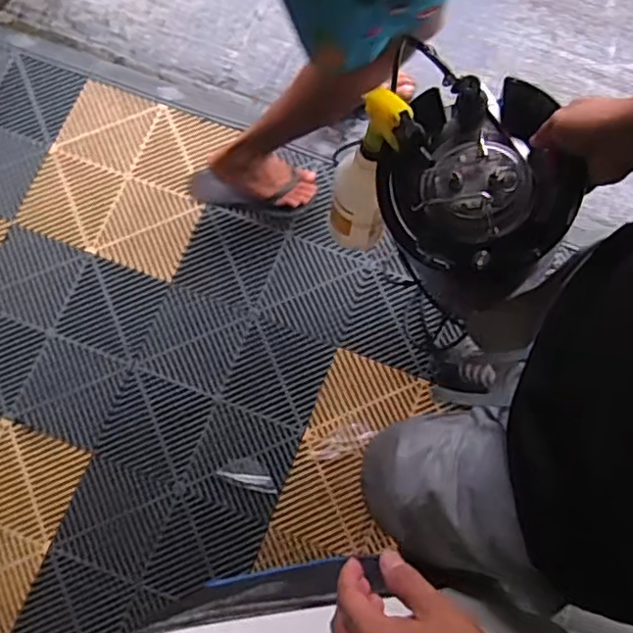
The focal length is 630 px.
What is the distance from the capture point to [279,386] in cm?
132.3

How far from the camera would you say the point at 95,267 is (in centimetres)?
137.9

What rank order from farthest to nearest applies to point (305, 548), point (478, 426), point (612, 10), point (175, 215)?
point (612, 10)
point (175, 215)
point (305, 548)
point (478, 426)

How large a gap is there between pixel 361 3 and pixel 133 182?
779mm

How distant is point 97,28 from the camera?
153.3 centimetres

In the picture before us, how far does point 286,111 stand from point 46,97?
72.4 cm

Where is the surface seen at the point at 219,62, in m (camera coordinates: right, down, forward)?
(-0.228, -0.601, 1.497)

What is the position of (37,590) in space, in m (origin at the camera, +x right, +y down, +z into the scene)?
(-0.533, 0.524, 1.238)

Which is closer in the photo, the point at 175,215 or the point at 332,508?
the point at 332,508

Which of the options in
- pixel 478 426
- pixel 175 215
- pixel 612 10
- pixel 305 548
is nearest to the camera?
pixel 478 426

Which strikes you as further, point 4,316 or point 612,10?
point 612,10

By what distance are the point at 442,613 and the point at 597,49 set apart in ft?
5.018

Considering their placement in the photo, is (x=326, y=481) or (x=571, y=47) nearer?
(x=326, y=481)

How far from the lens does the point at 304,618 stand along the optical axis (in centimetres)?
62.2

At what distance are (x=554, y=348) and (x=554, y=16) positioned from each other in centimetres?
133.8

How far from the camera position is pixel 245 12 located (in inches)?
60.35

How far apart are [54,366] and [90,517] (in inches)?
12.38

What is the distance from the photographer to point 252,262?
4.523 ft

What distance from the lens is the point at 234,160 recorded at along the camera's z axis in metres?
1.242

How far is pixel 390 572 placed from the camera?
1.439 ft

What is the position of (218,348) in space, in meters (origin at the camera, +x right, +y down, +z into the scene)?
(-0.206, 0.067, 1.339)

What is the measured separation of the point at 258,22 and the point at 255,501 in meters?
1.109

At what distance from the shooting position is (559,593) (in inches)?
21.13
